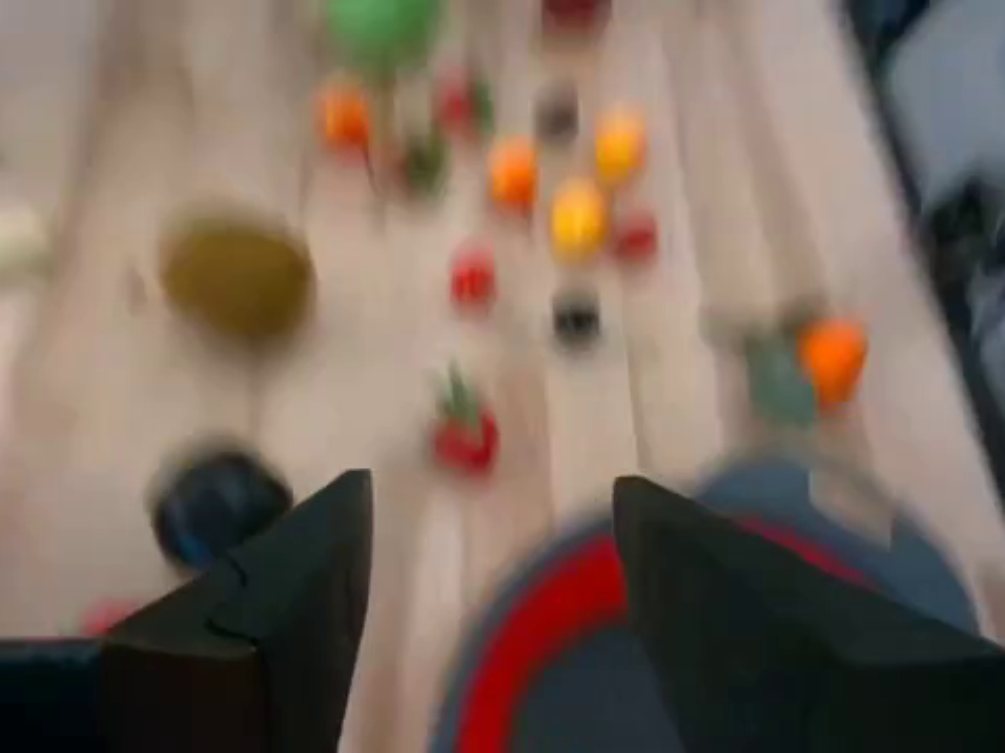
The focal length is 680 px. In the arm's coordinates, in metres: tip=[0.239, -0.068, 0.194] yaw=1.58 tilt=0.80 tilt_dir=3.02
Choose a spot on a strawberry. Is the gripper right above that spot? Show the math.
Strawberry: at (465, 442)
Where the gripper would land: (399, 624)
Offset right in the picture ≈ 0.026 m
Offset up in the picture ≈ 0.074 m
Picture right, in the arm's axes = (cos(yaw), sin(yaw)) = (cos(1.58), sin(1.58)) = (-0.009, 1.000)
Picture up, in the arm's axes = (-sin(yaw), cos(yaw)) = (-1.000, -0.009)
Move = offset right · picture right + offset up · picture up = 0.026 · (-0.009, 1.000) + 0.074 · (-1.000, -0.009) = (-0.074, 0.025) m
Goal = tip + move = (0.239, -0.068) + (-0.074, 0.025) = (0.165, -0.043) m
Length of the move = √((-0.074)² + 0.025²) = 0.078 m
Lined up (within 0.02 m)? 0.078 ≥ 0.02, so no
